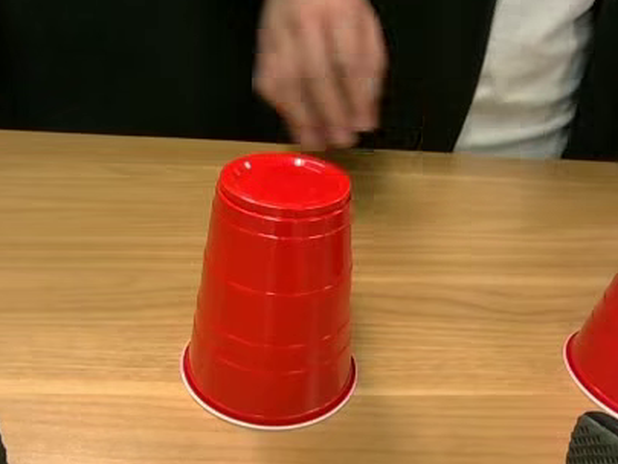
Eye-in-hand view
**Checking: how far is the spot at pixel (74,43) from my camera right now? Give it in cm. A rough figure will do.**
Approximately 61 centimetres.

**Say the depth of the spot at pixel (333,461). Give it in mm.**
That's 275 millimetres.

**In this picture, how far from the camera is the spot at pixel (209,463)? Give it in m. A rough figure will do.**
About 0.27 metres from the camera.

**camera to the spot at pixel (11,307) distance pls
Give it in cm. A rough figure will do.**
35 centimetres, roughly.

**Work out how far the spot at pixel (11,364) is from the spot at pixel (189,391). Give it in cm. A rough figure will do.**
Around 10 centimetres.

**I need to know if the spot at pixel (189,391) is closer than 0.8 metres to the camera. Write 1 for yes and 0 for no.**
1

